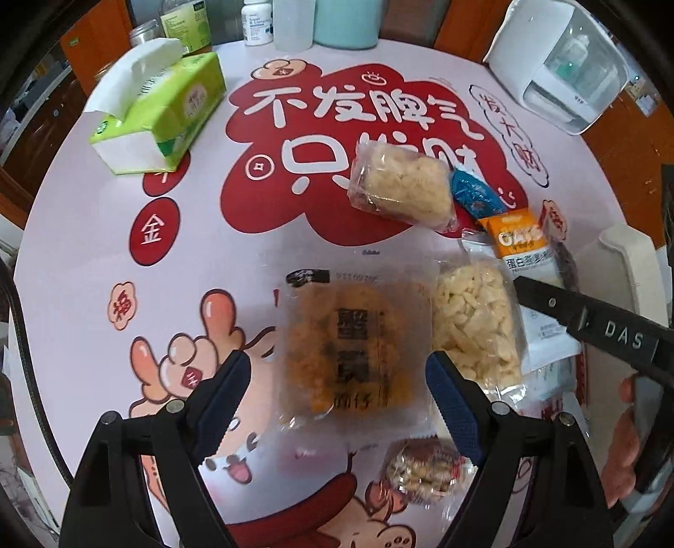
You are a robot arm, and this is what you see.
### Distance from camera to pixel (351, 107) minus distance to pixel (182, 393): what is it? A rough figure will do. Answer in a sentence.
Pixel (351, 107) is 3 inches farther back.

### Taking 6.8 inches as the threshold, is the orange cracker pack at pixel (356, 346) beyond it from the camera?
No.

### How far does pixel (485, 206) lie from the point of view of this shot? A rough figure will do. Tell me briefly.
About 7 inches.

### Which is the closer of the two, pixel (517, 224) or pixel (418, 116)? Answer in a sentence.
Pixel (517, 224) is nearer.

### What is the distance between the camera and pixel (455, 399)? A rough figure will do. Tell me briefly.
3 inches or so.

